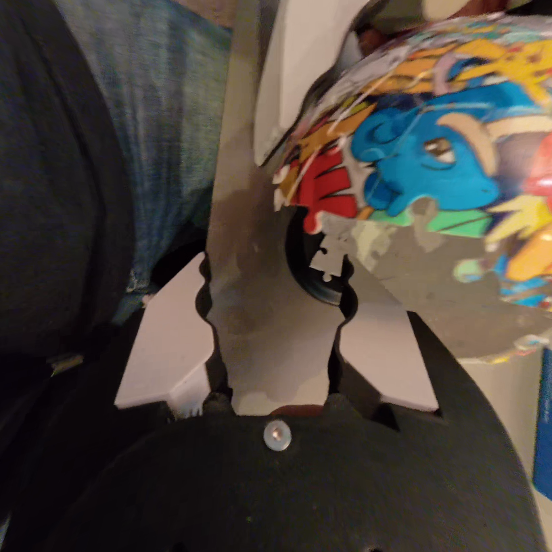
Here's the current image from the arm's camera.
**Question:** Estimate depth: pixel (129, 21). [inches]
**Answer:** 6.7 inches.

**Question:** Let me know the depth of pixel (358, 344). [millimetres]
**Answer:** Looks like 75 millimetres.

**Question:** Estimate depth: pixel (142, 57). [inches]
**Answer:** The camera is 6.9 inches from pixel (142, 57).

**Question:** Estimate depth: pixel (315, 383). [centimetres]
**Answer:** I'd say 17.1 centimetres.

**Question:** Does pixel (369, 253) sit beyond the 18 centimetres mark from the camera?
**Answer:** No

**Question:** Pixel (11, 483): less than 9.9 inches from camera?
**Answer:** Yes

